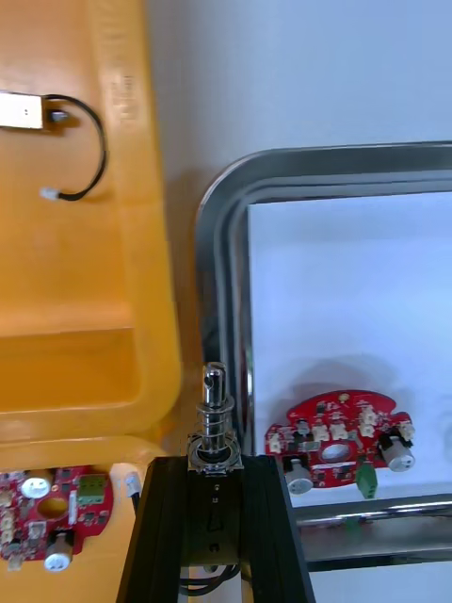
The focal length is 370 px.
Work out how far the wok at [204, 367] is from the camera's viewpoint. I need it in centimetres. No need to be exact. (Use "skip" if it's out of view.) skip
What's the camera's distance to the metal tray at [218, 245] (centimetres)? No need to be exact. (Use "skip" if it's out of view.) Approximately 17 cm
